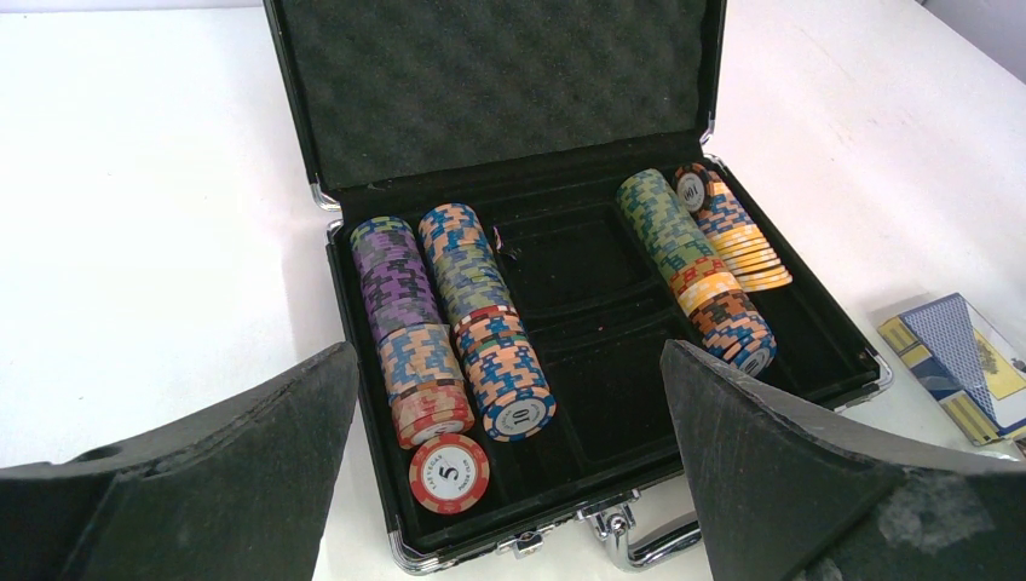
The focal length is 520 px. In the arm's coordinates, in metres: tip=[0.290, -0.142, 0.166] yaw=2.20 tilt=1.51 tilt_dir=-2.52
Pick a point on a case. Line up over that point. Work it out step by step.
Case: at (496, 105)
Spot straight below the gripper: (479, 485)
Gap right in the picture ~ -0.002 m
Gap up in the picture ~ 0.232 m
Picture right, in the arm's axes = (cos(yaw), sin(yaw)) = (cos(2.20), sin(2.20)) = (-0.589, 0.808)
Picture up, in the arm's axes = (-sin(yaw), cos(yaw)) = (-0.808, -0.589)
Move = gap right * picture right + gap up * picture up = -0.002 * (-0.589, 0.808) + 0.232 * (-0.808, -0.589) = (-0.186, -0.138) m
Goal = tip + move = (0.290, -0.142) + (-0.186, -0.138) = (0.104, -0.280) m
Distance to move = sqrt((-0.186)**2 + (-0.138)**2) = 0.232 m
Lined up already (within 0.02 m)? 0.232 >= 0.02, so no
